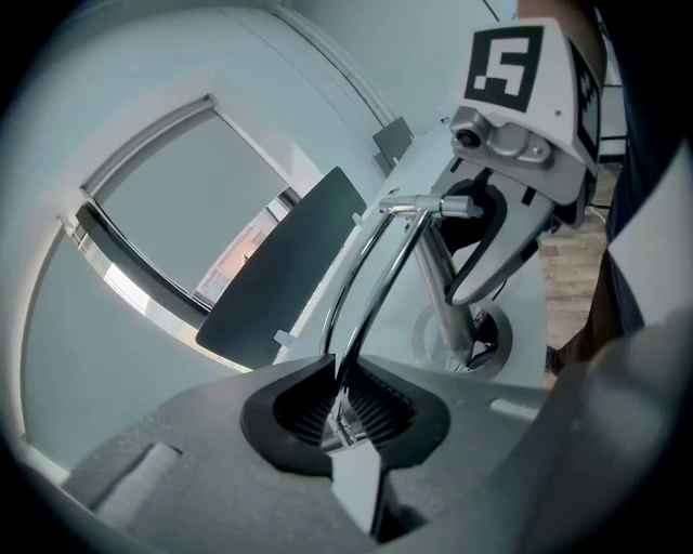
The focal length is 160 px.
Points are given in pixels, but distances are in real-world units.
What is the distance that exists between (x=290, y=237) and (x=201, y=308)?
18.76 inches

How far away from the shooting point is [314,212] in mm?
566

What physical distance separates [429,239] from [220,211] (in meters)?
0.79

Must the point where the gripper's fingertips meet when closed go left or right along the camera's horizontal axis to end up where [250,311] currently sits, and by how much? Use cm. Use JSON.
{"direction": "left", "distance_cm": 27.8}

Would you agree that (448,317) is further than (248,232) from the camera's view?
No

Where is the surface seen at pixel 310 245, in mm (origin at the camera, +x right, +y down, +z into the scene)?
(-121, -107, 559)

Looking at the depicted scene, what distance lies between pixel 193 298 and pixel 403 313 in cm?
74.6

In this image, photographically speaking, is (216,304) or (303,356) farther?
(303,356)

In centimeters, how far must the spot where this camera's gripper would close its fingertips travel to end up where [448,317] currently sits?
9.0

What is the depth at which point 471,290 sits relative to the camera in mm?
99

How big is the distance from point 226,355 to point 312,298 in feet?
1.11

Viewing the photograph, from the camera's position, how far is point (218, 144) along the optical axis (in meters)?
0.52

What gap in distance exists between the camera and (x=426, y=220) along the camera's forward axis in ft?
0.27

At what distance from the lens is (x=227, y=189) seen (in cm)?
58.3

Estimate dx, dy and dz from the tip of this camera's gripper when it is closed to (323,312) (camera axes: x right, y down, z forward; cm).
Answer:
(-7.6, 6.2, 39.7)

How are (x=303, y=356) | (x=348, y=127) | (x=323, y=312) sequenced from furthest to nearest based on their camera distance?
1. (x=348, y=127)
2. (x=323, y=312)
3. (x=303, y=356)

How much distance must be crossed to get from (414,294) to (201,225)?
790 mm

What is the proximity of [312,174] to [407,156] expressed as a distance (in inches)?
29.96

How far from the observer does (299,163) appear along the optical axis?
66.1 centimetres

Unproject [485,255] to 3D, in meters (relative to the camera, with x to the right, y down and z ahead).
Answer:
(0.095, -0.013, 0.090)

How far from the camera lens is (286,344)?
0.49 metres

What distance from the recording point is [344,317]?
435 mm

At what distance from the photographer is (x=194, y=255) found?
1.651ft

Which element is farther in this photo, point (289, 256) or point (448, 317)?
point (289, 256)

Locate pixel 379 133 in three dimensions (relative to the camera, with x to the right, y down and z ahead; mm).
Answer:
(215, -882, 813)

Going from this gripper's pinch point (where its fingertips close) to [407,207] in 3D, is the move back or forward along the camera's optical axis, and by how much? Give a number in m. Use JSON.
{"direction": "back", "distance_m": 0.022}

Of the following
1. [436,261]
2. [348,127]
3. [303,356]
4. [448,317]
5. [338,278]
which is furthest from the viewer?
[348,127]
